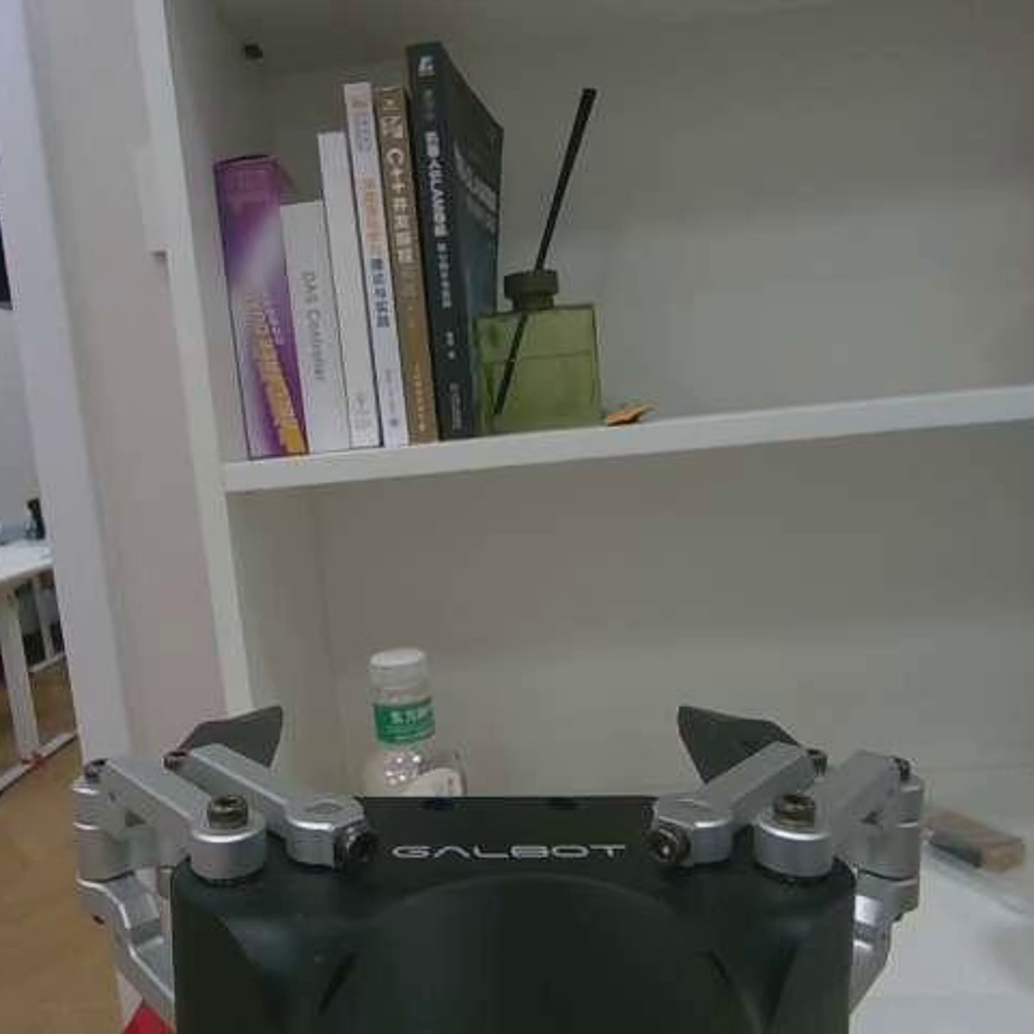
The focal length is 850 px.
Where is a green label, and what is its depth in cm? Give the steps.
Position in the image: (403, 722)
Endpoints: (374, 725), (432, 719)
Size in the image = sqrt((432 - 374)^2 + (725 - 719)^2) = 58 px
Real size ≈ 4.0 cm
Distance from the camera = focal length * real size / size in the image = 850 * 4.0 / 58 = 58.6 cm
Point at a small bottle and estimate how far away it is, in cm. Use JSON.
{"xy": [408, 765], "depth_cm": 57.2}
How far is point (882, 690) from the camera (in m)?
0.765
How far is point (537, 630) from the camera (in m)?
0.784
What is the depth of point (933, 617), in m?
0.753
